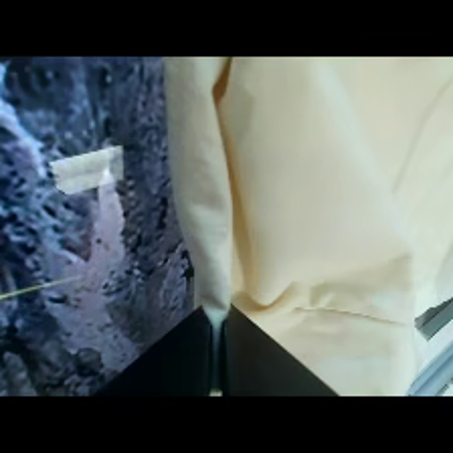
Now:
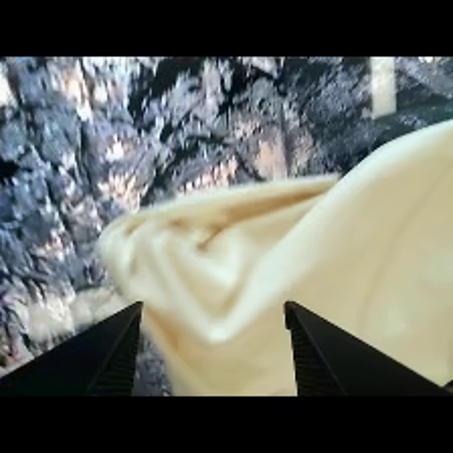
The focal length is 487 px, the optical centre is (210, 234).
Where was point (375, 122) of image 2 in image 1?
out of view
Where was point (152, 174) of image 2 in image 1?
out of view
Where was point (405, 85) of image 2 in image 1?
out of view
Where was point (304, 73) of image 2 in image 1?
out of view
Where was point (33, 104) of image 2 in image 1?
out of view
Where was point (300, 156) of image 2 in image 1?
out of view
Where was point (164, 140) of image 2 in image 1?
out of view
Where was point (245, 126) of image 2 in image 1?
out of view
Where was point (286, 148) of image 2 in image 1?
out of view
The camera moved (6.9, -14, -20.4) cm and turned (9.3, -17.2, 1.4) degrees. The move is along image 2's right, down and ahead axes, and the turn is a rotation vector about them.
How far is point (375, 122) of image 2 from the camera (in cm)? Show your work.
Same point in image 1: out of view, so can't triangulate
Estimated depth ≈ 40.9 cm
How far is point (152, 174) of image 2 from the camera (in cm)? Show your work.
Same point in image 1: out of view, so can't triangulate
Estimated depth ≈ 33.9 cm
